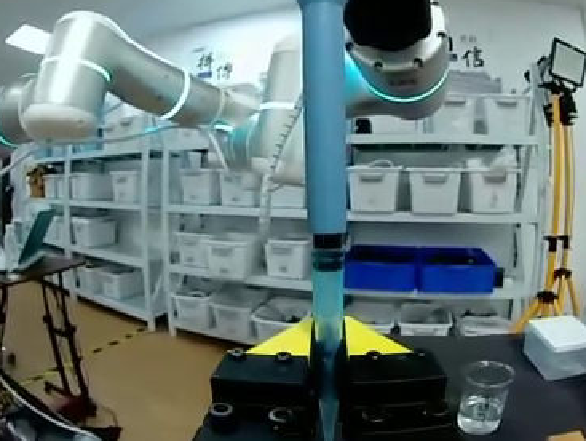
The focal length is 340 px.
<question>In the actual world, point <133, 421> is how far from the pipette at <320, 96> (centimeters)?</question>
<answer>173.5 cm</answer>
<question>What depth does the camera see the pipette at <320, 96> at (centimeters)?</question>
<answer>The camera is 7.9 cm from the pipette at <320, 96>.</answer>
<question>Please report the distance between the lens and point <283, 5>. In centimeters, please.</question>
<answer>The depth is 243.5 cm.</answer>
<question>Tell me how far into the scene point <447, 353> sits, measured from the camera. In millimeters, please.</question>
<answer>I'd say 547 mm.</answer>
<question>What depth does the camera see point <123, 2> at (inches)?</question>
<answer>About 86.9 in.</answer>
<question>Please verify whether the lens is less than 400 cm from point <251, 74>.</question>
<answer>yes</answer>
